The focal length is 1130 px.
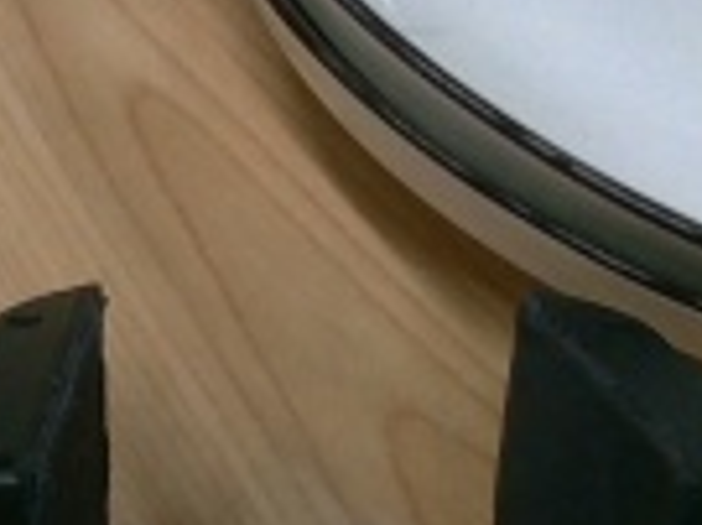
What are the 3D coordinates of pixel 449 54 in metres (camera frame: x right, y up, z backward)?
(0.012, 0.025, -0.144)

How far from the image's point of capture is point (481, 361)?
0.456 ft

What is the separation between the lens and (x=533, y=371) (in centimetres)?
9.2

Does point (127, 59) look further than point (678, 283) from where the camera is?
Yes

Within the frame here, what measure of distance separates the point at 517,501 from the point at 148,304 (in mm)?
58

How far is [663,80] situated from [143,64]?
7.0 cm

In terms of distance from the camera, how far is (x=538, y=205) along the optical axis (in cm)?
11.0

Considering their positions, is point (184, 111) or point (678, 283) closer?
point (678, 283)

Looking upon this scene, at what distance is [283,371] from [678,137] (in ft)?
0.191

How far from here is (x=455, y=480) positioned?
0.129m

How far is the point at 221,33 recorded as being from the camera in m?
0.165

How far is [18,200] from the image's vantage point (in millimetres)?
143

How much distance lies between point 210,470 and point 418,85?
4.8 cm

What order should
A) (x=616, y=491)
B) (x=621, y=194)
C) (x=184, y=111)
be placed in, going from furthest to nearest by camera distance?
(x=184, y=111) → (x=621, y=194) → (x=616, y=491)

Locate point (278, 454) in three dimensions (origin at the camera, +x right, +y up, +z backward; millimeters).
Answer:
(-8, -22, -127)

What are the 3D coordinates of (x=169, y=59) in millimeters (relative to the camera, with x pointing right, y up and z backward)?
(-26, 29, -161)

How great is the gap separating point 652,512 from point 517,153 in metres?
0.040

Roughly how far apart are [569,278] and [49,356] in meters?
0.051

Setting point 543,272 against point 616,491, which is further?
point 543,272

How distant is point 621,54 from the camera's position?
0.157 metres

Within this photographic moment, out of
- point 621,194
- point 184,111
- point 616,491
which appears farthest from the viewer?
point 184,111

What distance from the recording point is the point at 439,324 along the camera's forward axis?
0.463 feet

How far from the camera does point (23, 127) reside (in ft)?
0.492
